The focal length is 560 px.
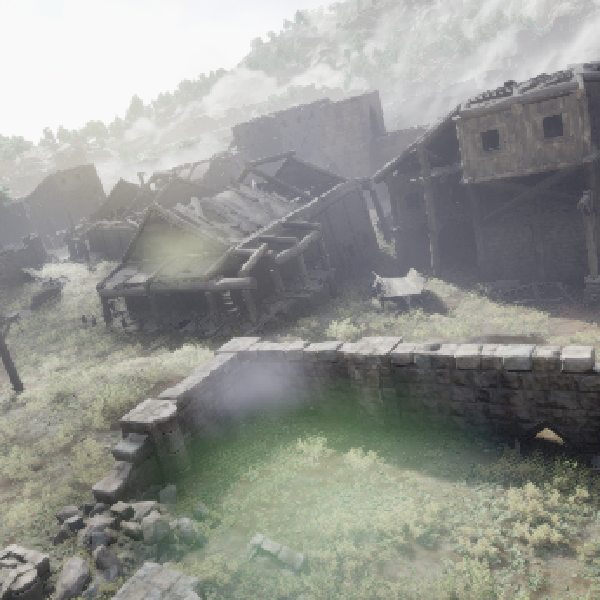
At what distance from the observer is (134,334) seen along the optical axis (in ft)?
99.8

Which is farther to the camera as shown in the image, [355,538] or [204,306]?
[204,306]

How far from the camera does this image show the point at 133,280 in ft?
100

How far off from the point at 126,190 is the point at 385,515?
51103 mm

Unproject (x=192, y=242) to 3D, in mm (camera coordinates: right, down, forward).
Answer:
(-6029, -3118, 29844)

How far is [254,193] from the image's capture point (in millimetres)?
34717

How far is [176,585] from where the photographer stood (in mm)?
8880

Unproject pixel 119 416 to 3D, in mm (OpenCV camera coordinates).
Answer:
(-6533, 4180, 19080)

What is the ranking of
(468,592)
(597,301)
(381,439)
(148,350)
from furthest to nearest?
(148,350) → (597,301) → (381,439) → (468,592)

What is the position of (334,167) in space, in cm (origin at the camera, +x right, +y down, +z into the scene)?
(330, -1439, 6233)

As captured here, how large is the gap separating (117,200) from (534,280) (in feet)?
139

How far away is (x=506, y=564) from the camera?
37.5 feet

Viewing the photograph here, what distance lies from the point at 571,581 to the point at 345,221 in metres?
29.0

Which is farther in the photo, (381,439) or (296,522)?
(381,439)

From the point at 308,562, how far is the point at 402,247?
24764 millimetres

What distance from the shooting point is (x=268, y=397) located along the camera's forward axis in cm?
1913

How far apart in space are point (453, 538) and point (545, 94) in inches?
771

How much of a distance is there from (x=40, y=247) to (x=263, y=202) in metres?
31.5

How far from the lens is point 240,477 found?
49.9ft

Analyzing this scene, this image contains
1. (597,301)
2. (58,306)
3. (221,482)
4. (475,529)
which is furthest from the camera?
(58,306)

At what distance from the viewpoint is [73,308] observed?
118 feet

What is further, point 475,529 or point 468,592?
point 475,529

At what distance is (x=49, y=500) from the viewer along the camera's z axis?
587 inches
